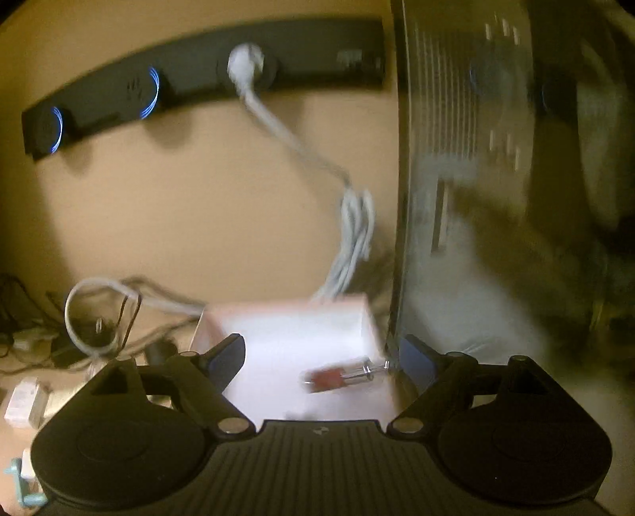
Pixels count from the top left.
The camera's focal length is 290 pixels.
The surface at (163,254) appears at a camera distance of 34.9 centimeters.
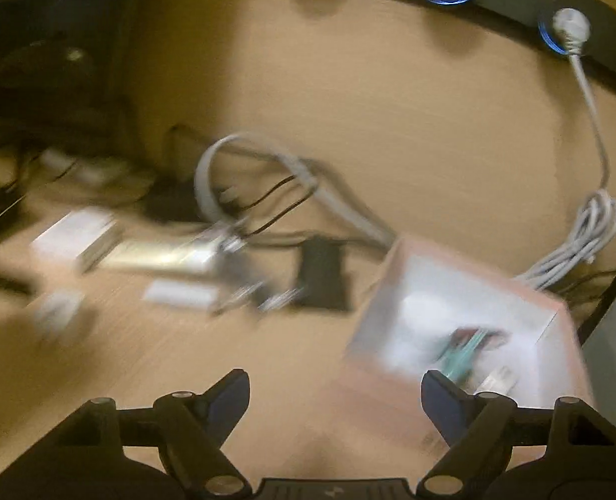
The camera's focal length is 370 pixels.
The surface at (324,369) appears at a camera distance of 28.0 centimeters.
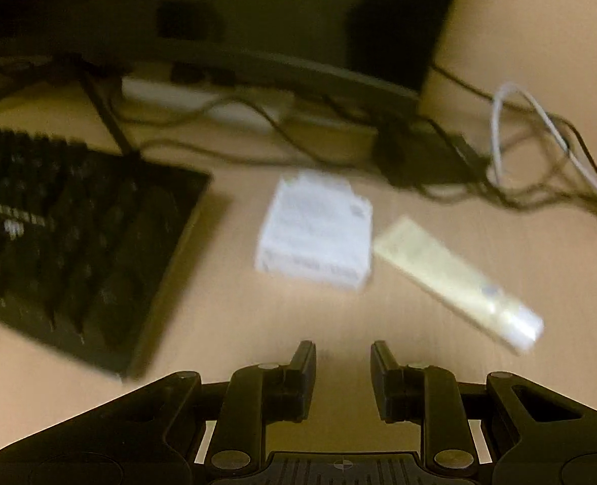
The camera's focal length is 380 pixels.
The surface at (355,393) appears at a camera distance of 18.0 centimeters.
